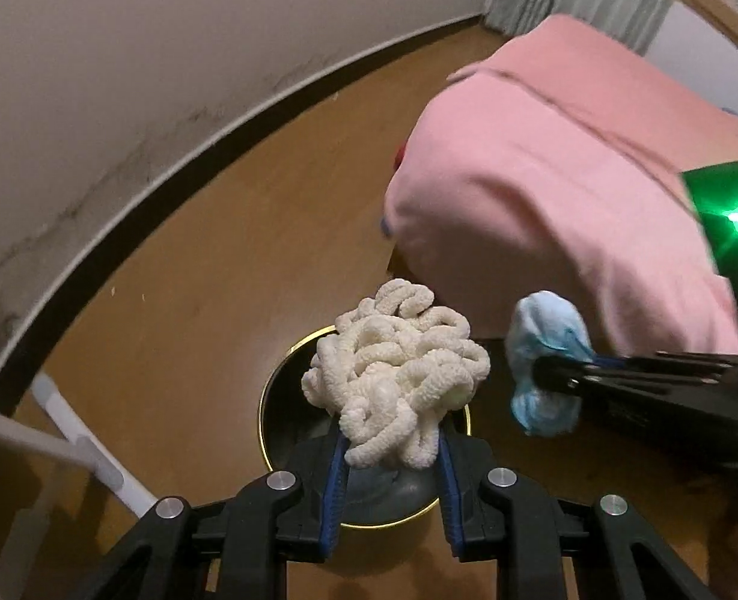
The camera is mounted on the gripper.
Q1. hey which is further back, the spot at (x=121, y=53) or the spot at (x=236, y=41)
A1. spot at (x=236, y=41)

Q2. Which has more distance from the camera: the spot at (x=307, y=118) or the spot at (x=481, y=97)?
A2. spot at (x=307, y=118)

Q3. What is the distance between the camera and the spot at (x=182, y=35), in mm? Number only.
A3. 538

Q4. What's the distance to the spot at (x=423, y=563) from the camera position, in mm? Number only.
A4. 537

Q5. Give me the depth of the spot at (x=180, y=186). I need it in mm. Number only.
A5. 804

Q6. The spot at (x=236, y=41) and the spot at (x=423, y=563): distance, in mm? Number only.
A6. 1171

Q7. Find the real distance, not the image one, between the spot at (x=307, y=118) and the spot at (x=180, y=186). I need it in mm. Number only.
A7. 492

